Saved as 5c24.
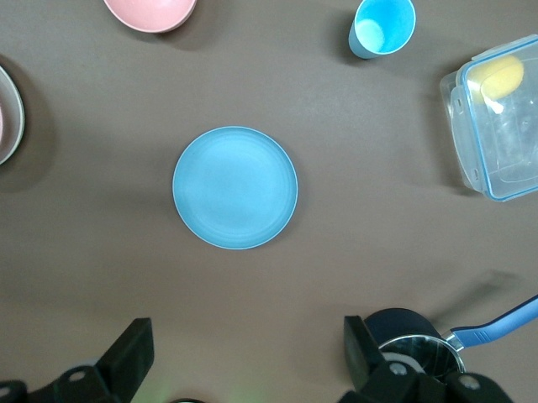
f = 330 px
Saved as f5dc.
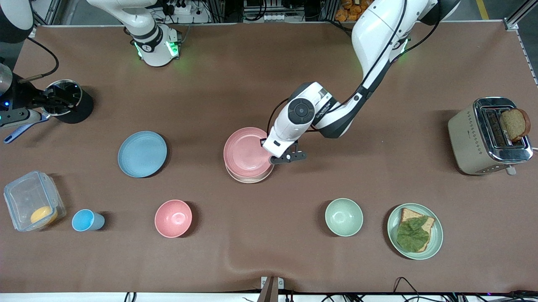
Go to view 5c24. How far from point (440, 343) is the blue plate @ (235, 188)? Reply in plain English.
Between the blue plate @ (235, 188) and point (440, 343), the distance is 0.408 m.
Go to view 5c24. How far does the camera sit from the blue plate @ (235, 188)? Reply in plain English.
The camera sees the blue plate @ (235, 188) at a depth of 0.537 m.
